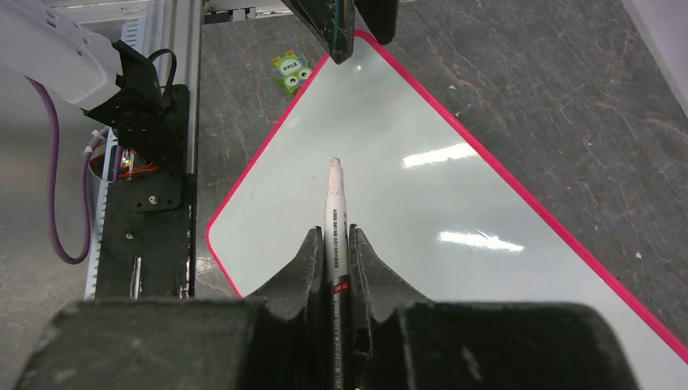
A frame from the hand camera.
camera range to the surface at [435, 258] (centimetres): 26.8
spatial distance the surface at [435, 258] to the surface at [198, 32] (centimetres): 53.7
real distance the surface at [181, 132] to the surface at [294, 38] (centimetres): 23.4
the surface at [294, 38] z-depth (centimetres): 56.6
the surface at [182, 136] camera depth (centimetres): 49.3
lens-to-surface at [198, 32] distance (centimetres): 57.4
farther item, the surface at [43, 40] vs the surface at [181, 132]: surface at [181, 132]
